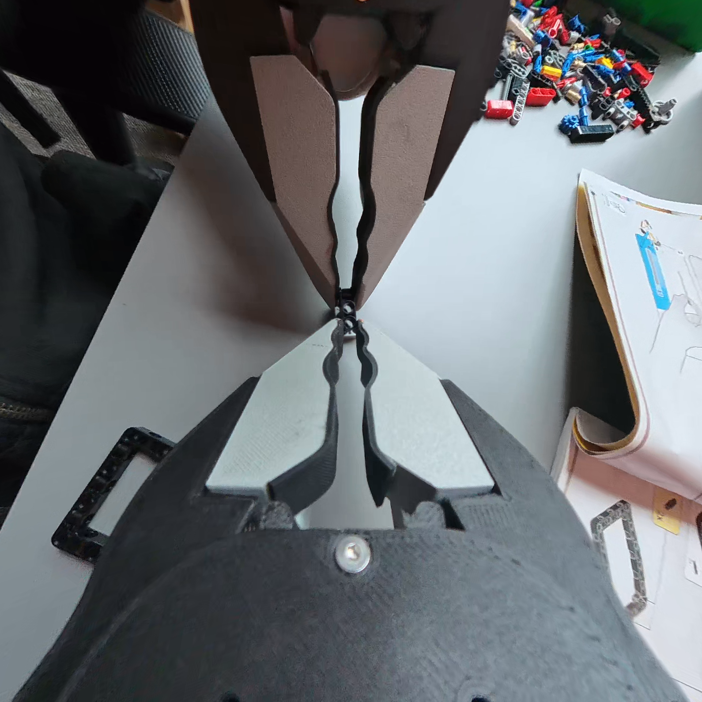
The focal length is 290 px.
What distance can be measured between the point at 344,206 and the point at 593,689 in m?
0.216

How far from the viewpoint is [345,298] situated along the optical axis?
158 millimetres

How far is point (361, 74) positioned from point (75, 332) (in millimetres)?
184

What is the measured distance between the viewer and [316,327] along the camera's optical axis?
0.583 feet

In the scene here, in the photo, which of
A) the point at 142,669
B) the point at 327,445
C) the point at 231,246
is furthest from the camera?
the point at 231,246

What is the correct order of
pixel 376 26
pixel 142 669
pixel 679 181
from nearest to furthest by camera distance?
1. pixel 142 669
2. pixel 376 26
3. pixel 679 181

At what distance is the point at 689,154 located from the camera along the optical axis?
0.880ft

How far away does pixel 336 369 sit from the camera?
0.111 m

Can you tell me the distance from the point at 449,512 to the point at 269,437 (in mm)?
45

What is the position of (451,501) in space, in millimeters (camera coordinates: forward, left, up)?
(62, -21, -32)

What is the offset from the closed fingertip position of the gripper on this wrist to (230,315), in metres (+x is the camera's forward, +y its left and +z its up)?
(0.018, 0.069, 0.006)

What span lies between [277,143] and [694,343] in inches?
10.51

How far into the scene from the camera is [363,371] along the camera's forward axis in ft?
0.401

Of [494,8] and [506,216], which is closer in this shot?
[494,8]

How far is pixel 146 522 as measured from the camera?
5.8 centimetres

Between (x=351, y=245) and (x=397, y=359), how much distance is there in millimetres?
115

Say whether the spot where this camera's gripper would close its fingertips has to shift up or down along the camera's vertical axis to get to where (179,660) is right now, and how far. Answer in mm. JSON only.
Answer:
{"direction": "down", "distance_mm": 55}

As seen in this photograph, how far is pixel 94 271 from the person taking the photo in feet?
0.575

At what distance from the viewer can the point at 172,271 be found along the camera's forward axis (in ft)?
0.557

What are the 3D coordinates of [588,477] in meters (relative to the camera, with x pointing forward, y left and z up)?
(0.181, -0.146, -0.078)

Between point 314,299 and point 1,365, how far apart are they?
5.87 inches

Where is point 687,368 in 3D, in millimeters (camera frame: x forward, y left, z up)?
(175, -200, -11)

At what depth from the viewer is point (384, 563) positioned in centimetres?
4.9

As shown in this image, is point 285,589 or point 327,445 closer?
point 285,589

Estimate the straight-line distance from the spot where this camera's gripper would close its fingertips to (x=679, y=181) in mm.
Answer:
336

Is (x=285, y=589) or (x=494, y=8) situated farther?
(x=494, y=8)

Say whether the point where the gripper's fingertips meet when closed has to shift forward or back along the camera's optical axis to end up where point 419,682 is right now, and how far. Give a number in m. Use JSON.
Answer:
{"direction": "back", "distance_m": 0.115}
